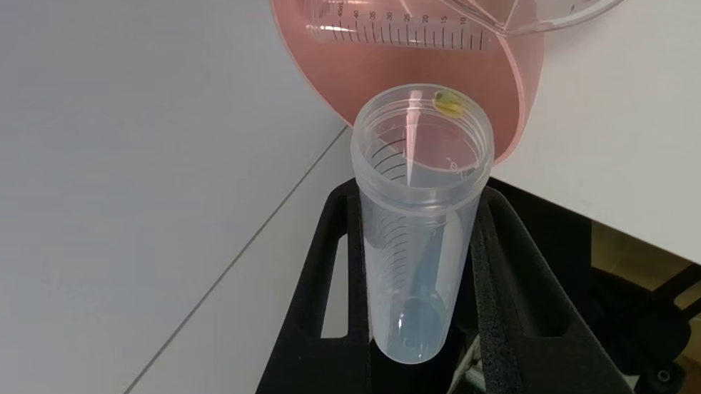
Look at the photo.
The empty graduated tube near [391, 25] appears at a camera distance of 24.5 centimetres.
Subtracting the depth of the yellow drop near [449, 103] from that of the spot at pixel [36, 360] gives 20.0 centimetres.
As for the spot at pixel [24, 387] and the spot at pixel [210, 248], the farther away is the spot at pixel [210, 248].
The camera sees the spot at pixel [674, 183] at a depth of 27.1 centimetres.
